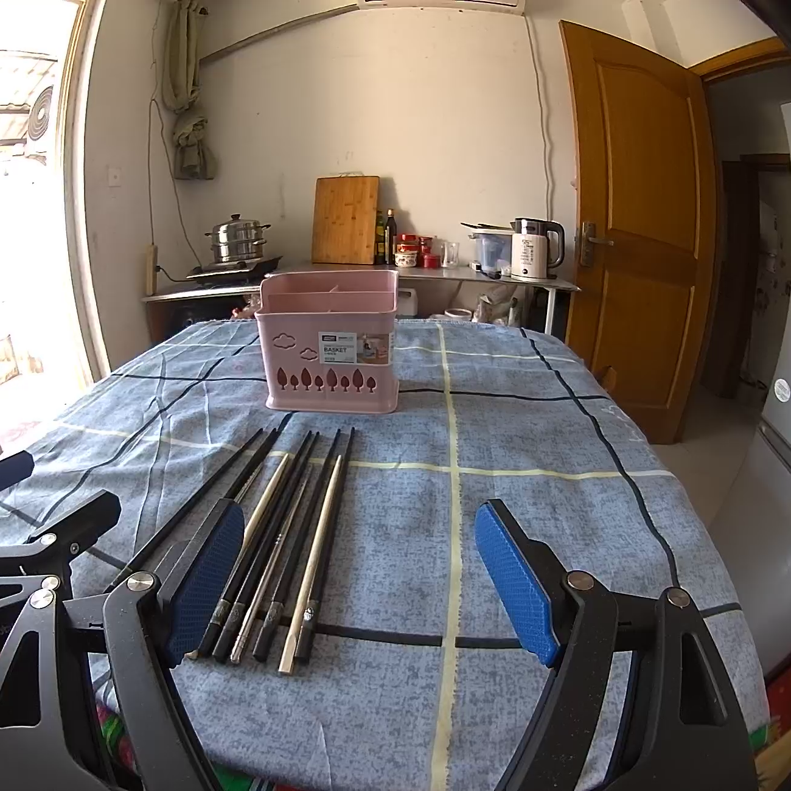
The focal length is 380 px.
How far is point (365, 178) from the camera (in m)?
1.51
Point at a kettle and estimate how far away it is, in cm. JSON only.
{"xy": [529, 240], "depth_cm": 114.4}
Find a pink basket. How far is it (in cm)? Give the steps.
Pixel: (323, 325)
Opposite edges: (261, 343), (393, 341)
Span in pixels = sqrt((393 - 261)^2 + (343 - 341)^2) = 132 px
Physical span ≈ 14.0 cm
Depth = focal length * physical span / span in pixels = 380 * 14.0 / 132 = 40.3 cm
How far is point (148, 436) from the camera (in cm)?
36.3
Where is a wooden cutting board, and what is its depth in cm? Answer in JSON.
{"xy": [344, 226], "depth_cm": 161.5}
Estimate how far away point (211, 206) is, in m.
1.71
